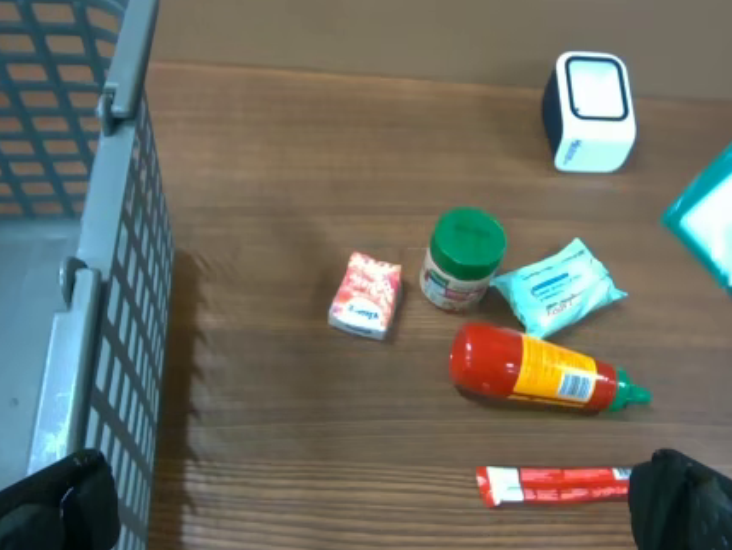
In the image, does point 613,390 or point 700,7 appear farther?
point 700,7

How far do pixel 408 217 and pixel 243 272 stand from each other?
0.612 ft

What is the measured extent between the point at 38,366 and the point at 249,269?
0.658ft

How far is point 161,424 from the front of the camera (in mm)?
466

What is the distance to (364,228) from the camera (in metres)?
0.595

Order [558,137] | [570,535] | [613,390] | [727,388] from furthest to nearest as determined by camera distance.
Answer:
[558,137], [727,388], [613,390], [570,535]

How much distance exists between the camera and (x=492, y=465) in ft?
1.527

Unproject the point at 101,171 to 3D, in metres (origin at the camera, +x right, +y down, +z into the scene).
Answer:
(-0.120, -0.047, 0.255)

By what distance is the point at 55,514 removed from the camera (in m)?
0.080

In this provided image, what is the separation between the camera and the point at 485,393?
1.521ft

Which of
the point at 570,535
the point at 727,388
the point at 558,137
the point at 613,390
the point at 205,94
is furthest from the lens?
the point at 205,94

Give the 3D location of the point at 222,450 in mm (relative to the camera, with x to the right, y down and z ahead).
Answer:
(-118, 145, 458)

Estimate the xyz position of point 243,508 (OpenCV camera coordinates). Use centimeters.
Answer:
(-9.6, 18.3, 43.4)

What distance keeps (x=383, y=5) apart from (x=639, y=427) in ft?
1.766

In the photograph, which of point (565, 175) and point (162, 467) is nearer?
point (162, 467)

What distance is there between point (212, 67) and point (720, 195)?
624mm

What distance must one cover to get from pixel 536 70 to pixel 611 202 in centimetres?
21.4

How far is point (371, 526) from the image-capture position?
17.04 inches

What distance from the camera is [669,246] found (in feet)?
2.012

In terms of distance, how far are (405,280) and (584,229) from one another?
0.221m

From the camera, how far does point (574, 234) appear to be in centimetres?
61.2

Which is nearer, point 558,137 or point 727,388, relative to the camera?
point 727,388

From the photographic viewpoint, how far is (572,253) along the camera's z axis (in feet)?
1.828
